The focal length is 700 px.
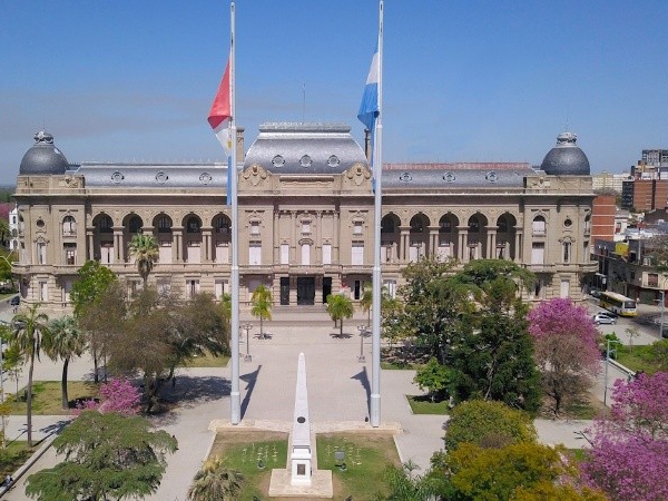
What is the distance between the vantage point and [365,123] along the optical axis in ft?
115

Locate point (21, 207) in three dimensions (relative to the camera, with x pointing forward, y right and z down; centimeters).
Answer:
(7091, -3204, -440)

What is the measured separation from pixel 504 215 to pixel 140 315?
156 feet

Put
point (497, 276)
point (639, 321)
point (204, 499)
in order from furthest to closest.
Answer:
point (639, 321) → point (497, 276) → point (204, 499)

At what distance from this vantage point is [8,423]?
39540 mm

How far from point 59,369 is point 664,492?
42084 mm

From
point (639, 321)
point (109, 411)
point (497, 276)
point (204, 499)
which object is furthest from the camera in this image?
point (639, 321)

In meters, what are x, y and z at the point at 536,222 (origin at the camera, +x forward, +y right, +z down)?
(75.66, 21.46, -3.02)

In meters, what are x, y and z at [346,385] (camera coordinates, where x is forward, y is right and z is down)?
(47.92, 0.86, 9.21)

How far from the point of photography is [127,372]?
39.7 meters

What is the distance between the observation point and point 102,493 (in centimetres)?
2557

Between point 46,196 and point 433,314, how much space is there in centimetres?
4238

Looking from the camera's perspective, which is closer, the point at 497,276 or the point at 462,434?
the point at 462,434

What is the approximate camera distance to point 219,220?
75.3 meters

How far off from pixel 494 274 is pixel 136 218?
131ft

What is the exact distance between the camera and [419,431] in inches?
1560

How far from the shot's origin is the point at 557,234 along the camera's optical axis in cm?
7550

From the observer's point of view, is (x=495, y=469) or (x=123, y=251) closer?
(x=495, y=469)

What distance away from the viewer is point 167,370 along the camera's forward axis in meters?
44.9

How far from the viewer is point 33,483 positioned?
2544 centimetres

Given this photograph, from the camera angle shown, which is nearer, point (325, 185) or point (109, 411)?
point (109, 411)

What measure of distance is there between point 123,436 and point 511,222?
58.6 m

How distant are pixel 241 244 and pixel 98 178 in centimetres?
1689
